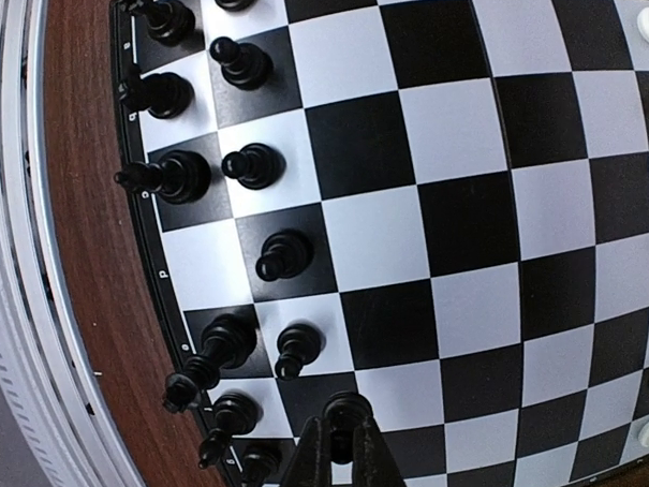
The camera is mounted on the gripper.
The camera is separated from the point at (x=522, y=286) by 0.11m.
The depth of the point at (x=89, y=58) is 0.14m.
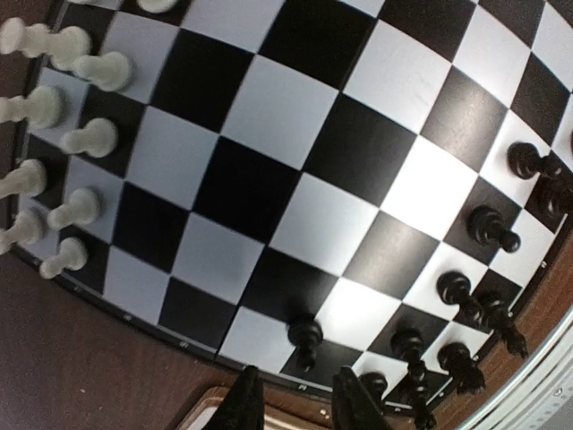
The camera is separated from the point at (x=224, y=407) by 0.07m.
The depth of the point at (x=293, y=123) is 0.10m.
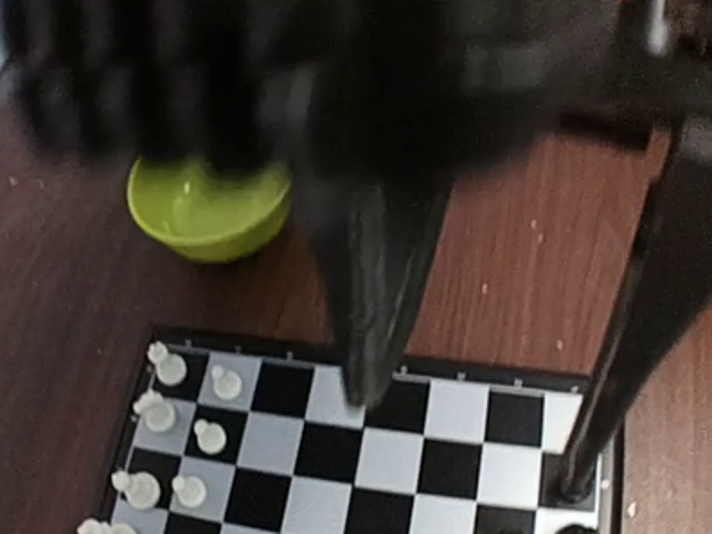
The camera is separated from the point at (x=669, y=306) by 0.10m.
The depth of the point at (x=148, y=258) is 0.41m.
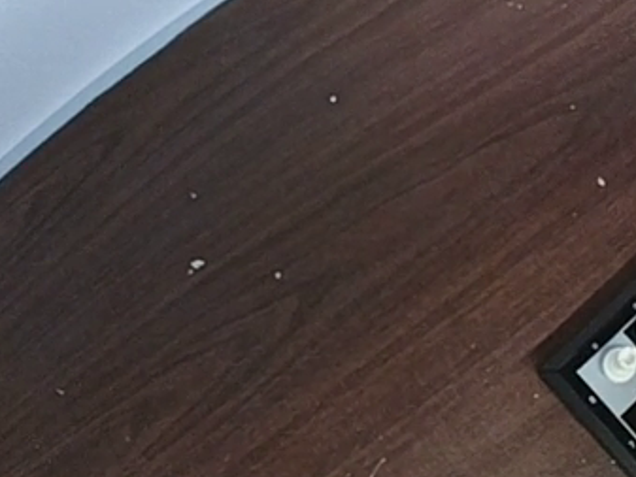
The camera is separated from the point at (x=251, y=208) by 0.40m.
The depth of the point at (x=370, y=295) is 0.36m.
